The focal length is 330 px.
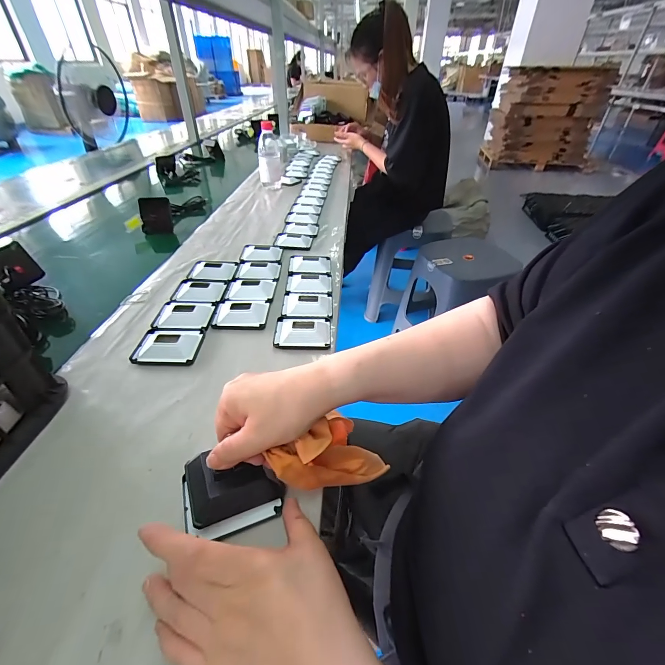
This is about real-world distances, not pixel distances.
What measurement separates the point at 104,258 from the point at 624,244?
33.93 inches

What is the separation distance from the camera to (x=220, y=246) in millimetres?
706

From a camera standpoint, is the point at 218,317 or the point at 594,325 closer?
the point at 594,325

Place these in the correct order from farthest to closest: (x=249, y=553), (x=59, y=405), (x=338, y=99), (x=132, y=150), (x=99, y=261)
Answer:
(x=338, y=99) > (x=132, y=150) > (x=99, y=261) > (x=59, y=405) > (x=249, y=553)

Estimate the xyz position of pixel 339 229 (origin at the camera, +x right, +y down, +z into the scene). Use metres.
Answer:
(0.017, -0.248, 0.798)

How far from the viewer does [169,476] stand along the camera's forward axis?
1.026 feet

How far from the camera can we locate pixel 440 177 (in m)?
1.71

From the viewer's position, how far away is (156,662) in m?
0.21

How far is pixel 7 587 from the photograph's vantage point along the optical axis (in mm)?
238

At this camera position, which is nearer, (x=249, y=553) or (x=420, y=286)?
(x=249, y=553)

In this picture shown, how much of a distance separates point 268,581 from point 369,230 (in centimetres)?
170.9

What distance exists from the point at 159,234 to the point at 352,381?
70.1cm

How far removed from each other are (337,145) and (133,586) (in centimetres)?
159.7

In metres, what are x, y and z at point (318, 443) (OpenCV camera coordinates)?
(-0.012, 0.092, 0.276)

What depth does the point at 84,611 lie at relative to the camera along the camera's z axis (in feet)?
0.77

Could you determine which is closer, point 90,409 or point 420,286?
point 90,409

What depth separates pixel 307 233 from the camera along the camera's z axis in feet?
2.50

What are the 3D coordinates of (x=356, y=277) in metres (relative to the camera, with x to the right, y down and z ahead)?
(0.156, -0.354, 2.126)

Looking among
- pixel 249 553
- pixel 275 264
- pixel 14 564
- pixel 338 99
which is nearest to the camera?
pixel 249 553

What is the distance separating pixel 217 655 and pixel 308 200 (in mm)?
919

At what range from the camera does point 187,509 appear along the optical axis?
285mm

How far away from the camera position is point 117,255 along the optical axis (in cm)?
73.9

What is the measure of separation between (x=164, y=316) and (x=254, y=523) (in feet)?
1.09
